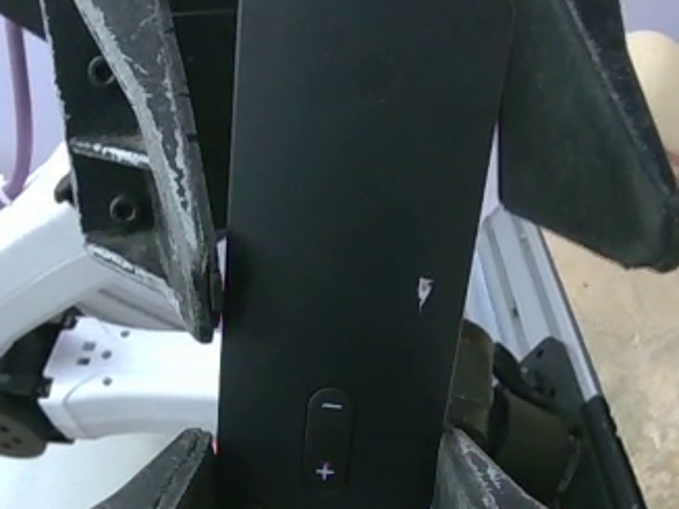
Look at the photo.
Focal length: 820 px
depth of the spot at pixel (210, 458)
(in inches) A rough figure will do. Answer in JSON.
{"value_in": 5}
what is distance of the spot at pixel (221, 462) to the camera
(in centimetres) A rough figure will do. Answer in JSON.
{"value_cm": 14}
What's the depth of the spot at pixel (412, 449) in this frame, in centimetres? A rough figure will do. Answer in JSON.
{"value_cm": 14}
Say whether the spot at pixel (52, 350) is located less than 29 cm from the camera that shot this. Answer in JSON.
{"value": false}
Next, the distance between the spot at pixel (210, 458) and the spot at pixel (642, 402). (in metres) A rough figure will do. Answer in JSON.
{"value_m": 0.41}
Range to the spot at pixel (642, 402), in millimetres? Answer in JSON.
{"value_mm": 477}
